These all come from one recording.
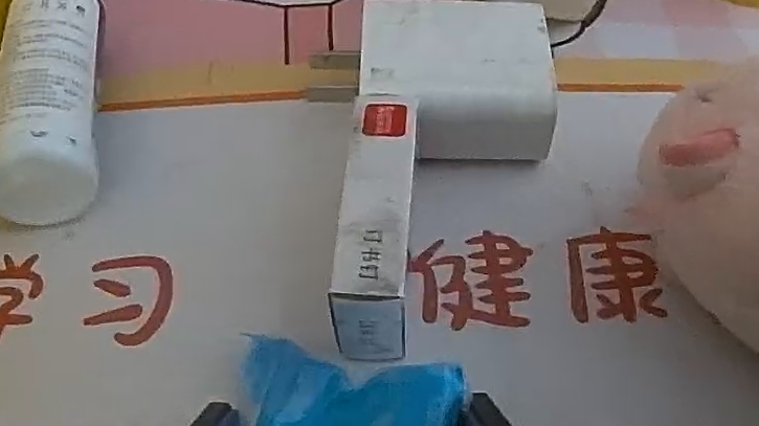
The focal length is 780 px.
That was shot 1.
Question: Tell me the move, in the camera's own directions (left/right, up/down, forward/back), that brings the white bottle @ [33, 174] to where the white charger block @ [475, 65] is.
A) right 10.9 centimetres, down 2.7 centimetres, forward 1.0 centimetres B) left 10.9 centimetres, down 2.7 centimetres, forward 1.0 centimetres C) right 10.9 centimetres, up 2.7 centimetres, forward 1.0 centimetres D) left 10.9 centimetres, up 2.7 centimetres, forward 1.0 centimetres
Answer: C

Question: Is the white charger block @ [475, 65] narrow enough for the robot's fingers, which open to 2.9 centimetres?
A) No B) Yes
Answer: A

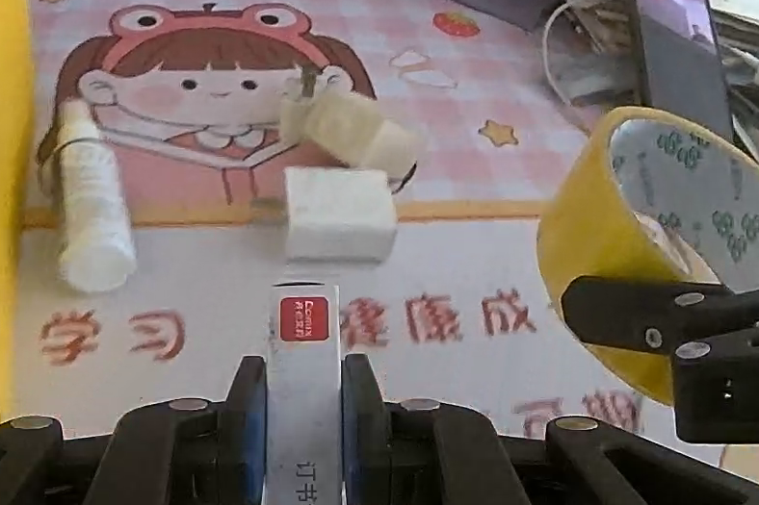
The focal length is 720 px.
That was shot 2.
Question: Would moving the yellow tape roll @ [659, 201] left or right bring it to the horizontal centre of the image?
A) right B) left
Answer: B

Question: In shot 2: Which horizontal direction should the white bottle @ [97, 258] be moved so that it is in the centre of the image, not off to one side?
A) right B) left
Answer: A

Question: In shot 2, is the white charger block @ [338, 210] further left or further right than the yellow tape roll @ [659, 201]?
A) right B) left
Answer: B

